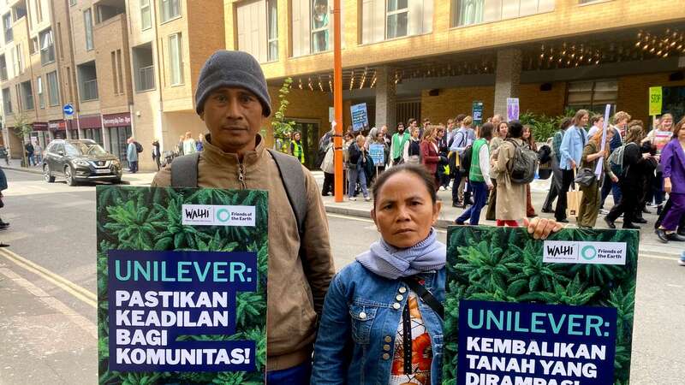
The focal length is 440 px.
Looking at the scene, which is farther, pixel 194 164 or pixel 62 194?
pixel 62 194

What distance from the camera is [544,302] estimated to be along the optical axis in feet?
4.33

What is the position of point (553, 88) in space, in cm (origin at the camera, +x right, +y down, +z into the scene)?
(963, -475, 1991)

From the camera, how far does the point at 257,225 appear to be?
1.40 meters

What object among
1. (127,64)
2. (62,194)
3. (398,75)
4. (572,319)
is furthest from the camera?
(127,64)

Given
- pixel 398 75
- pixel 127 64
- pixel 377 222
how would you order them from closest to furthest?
pixel 377 222, pixel 398 75, pixel 127 64

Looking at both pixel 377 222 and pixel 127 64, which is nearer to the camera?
pixel 377 222

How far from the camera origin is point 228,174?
150cm

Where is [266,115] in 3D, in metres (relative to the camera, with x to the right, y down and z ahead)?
(-0.28, -0.29, 1.62)

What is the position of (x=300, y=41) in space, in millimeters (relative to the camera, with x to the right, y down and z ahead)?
(-1887, -6868, 19828)

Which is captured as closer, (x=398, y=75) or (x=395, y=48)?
(x=395, y=48)

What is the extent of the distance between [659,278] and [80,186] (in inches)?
703

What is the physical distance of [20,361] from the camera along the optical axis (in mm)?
3324

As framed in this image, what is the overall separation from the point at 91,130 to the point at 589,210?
3308 centimetres

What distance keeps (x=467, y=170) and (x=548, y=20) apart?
7250 millimetres

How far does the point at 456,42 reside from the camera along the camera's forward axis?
1502cm

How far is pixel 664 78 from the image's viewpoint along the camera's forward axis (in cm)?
1738

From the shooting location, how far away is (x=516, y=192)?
6.26 m

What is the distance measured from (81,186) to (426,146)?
1320 cm

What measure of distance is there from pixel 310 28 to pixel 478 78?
8463 mm

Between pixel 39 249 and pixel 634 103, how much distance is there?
20621 mm

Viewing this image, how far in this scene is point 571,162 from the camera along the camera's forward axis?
797 cm

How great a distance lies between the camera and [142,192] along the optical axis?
1379 mm
